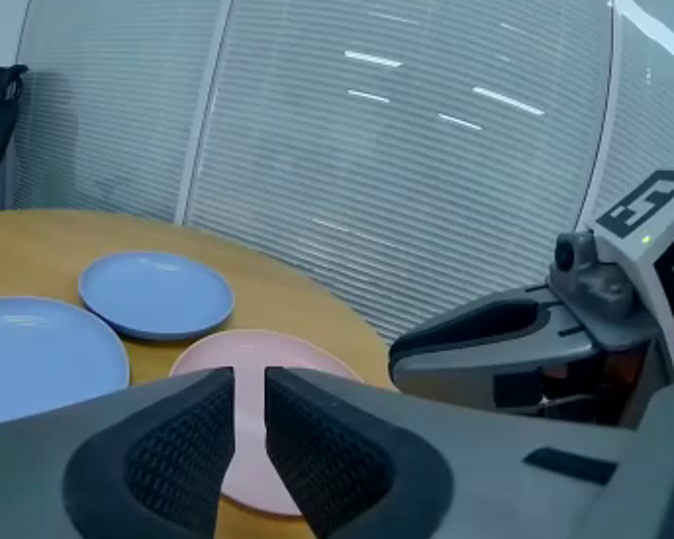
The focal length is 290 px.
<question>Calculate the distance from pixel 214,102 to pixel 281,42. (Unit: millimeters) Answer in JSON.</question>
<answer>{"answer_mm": 267}</answer>
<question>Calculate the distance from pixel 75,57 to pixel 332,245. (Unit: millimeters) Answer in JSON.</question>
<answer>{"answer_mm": 1238}</answer>
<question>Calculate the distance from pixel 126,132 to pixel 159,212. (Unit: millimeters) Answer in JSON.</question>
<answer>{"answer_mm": 321}</answer>
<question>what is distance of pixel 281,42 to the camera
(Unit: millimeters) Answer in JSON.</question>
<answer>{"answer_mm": 680}</answer>
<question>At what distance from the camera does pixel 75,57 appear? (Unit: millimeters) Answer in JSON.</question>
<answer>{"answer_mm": 678}</answer>
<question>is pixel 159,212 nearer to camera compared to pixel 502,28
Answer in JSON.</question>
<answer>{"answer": false}</answer>
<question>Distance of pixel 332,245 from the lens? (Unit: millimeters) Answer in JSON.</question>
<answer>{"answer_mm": 848}</answer>
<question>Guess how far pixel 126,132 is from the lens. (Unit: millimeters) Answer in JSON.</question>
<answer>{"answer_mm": 774}</answer>
